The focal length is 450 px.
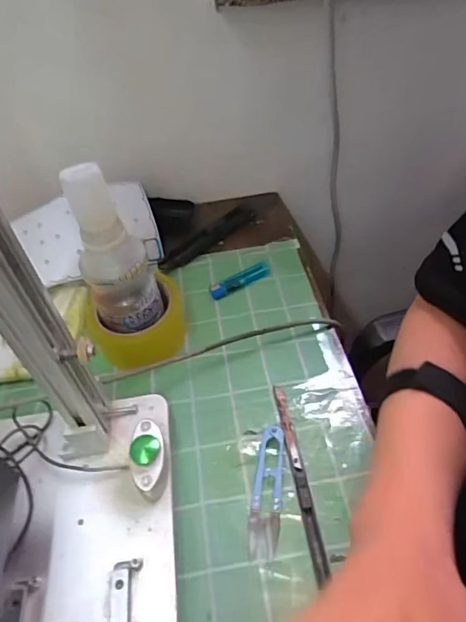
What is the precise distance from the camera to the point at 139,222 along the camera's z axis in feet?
1.872

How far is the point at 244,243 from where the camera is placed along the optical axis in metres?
0.590

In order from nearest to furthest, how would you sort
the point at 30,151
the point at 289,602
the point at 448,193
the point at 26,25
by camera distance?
the point at 289,602 < the point at 26,25 < the point at 30,151 < the point at 448,193

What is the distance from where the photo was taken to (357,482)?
1.254 feet

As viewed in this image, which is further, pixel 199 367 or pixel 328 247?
pixel 328 247

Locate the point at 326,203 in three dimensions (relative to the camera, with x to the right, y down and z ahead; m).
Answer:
(0.141, -0.162, 0.663)

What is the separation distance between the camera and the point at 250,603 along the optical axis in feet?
1.096

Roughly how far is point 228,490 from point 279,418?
7.6 centimetres

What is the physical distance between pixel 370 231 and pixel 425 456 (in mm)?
478

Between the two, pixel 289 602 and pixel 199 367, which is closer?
pixel 289 602

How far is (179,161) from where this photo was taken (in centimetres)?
59.3

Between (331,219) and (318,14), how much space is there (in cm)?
29.8

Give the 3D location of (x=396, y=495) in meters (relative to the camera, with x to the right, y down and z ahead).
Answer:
(0.091, 0.101, 0.254)

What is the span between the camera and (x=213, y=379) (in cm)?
45.7

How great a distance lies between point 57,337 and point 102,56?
323 mm

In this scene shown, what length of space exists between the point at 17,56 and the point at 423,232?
1.932 ft

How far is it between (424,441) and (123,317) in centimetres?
28.6

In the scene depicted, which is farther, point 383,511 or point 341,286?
point 341,286

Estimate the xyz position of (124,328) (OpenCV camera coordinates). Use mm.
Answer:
(-109, 17, 454)

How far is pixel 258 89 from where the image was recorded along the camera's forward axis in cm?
50.5

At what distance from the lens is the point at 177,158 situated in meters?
0.588

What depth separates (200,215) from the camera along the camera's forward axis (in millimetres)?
618

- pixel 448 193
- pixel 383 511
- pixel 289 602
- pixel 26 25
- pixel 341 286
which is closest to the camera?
pixel 383 511
